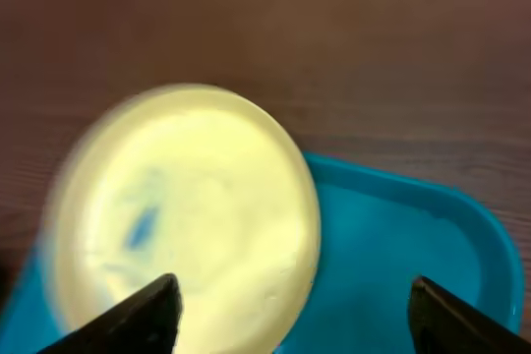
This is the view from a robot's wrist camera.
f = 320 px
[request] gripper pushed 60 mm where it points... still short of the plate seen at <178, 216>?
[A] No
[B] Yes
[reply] B
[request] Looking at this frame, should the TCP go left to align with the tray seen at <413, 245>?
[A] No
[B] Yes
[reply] A
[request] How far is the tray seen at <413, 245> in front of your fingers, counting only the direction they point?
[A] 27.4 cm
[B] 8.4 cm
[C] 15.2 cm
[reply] B
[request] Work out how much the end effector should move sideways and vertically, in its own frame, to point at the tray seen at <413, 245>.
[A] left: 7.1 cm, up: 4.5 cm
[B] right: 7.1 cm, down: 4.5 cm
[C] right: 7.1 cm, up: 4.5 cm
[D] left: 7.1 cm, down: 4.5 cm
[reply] B
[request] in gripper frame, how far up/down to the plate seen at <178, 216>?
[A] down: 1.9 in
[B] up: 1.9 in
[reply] A
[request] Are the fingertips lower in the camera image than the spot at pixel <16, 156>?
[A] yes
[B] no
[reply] A
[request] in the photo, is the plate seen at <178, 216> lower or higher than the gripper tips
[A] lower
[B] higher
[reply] B
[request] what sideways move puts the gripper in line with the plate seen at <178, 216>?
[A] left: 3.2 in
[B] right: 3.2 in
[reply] A
